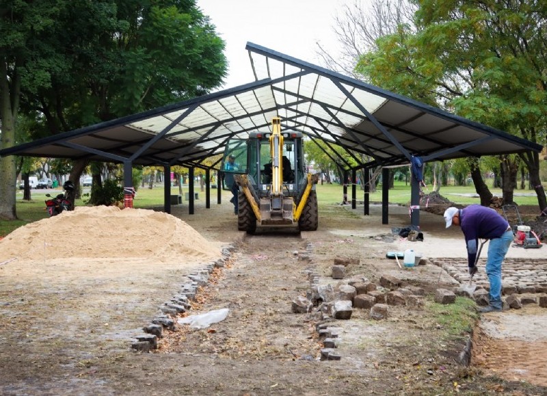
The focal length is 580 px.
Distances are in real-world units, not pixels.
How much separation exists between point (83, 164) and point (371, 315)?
2148cm

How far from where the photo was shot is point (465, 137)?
17.6 m

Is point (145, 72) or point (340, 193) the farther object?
point (340, 193)

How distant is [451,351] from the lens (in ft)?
19.2

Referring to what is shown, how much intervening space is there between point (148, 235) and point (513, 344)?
28.0 feet

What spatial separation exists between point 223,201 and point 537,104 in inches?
1028

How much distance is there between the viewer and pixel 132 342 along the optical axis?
6.20 metres

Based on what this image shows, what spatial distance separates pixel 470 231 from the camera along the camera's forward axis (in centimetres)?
794

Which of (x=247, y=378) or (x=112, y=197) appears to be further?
(x=112, y=197)

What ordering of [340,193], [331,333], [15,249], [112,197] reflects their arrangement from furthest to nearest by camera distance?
[340,193], [112,197], [15,249], [331,333]

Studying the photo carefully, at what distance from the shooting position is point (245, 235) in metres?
18.0

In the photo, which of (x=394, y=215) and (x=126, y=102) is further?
(x=394, y=215)

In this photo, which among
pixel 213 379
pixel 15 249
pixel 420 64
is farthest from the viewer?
pixel 420 64

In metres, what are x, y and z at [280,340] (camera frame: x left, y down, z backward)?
(-0.09, 1.69, -6.91)

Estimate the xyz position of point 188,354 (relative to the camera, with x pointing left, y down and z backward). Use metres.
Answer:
(0.88, 1.62, -6.04)

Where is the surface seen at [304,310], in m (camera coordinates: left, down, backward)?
(-0.44, 1.58, -8.16)

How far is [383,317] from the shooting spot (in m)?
7.17

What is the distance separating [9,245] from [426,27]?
14.1m

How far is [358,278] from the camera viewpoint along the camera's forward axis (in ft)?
30.6

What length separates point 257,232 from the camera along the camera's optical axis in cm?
1975

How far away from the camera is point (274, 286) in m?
10.2

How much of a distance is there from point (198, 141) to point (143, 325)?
1672 cm

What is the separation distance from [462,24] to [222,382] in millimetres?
15388
